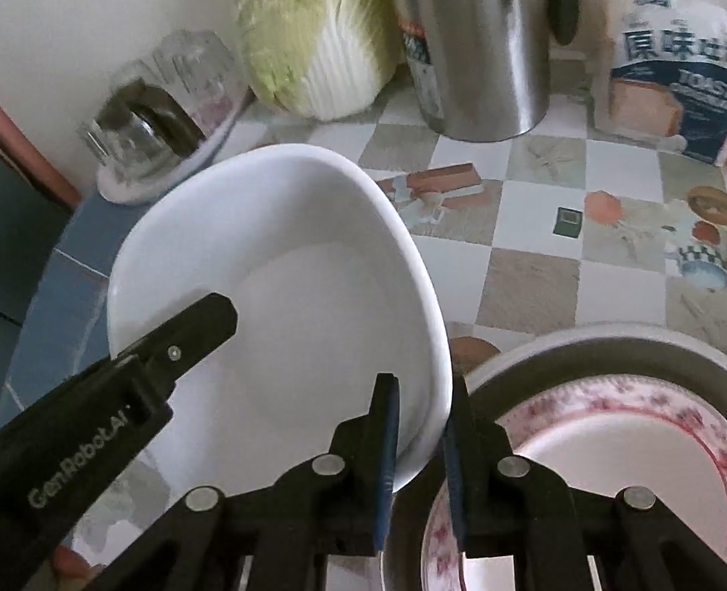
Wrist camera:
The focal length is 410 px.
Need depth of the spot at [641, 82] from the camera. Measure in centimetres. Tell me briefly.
In this image, the depth of the spot at [641, 82] is roughly 22.4 centimetres.

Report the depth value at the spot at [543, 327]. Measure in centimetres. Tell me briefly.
The spot at [543, 327] appears at a camera distance of 25.2 centimetres.

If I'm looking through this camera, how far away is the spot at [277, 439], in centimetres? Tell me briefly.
The spot at [277, 439] sits 15.3 centimetres from the camera.

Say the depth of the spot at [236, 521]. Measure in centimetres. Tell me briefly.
Along the camera's viewing axis, the spot at [236, 521] is 6.8 centimetres out.

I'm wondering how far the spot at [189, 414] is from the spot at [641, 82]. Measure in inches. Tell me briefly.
Measured in 3D, the distance from the spot at [641, 82] to the spot at [189, 414] is 13.6 inches.

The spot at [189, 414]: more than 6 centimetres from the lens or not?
yes

